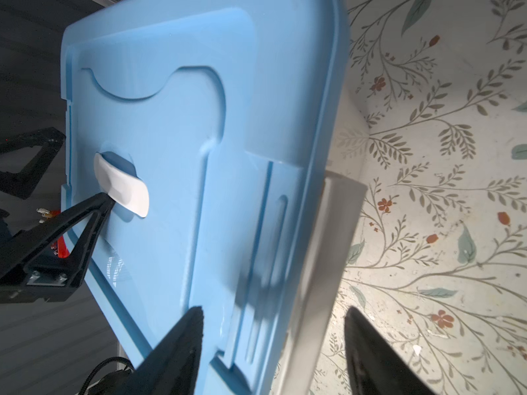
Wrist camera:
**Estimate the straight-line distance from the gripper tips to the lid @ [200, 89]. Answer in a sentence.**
The Euclidean distance from the gripper fingertips to the lid @ [200, 89] is 10.3cm.

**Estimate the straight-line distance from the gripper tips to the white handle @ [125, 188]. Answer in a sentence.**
The Euclidean distance from the gripper fingertips to the white handle @ [125, 188] is 14.0cm.

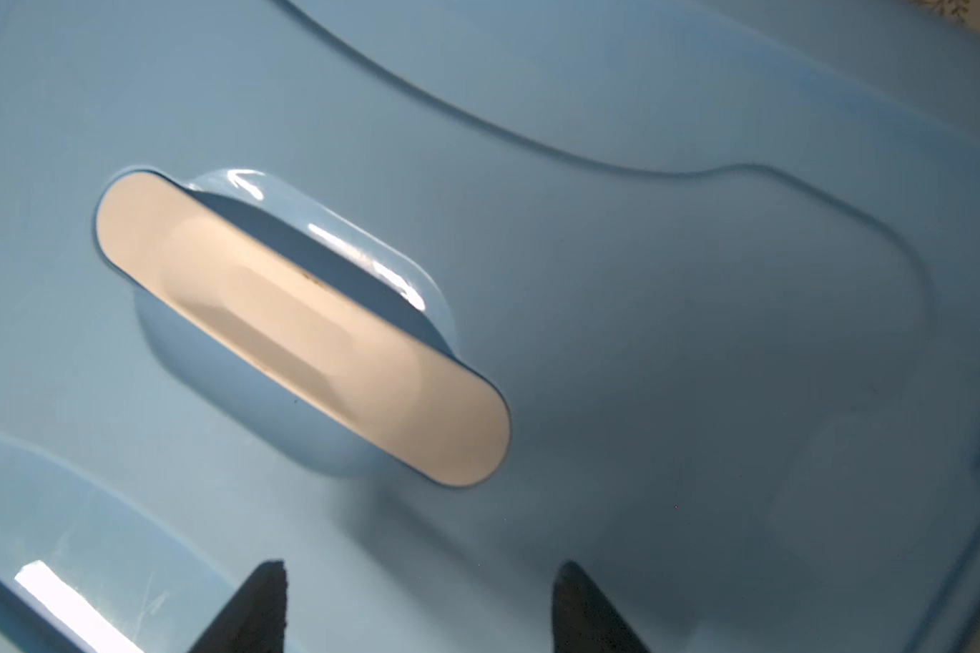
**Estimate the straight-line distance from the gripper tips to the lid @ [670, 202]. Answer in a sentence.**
The Euclidean distance from the gripper fingertips to the lid @ [670, 202] is 9.1cm.

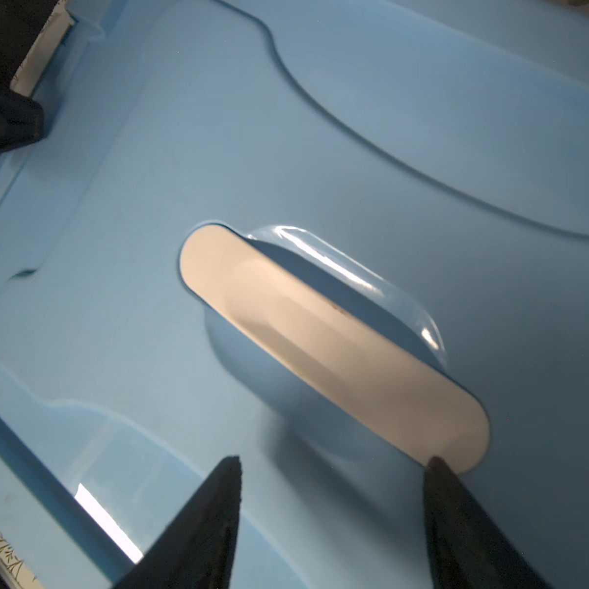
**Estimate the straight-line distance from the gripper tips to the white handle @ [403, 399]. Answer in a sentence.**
The Euclidean distance from the gripper fingertips to the white handle @ [403, 399] is 2.9cm.

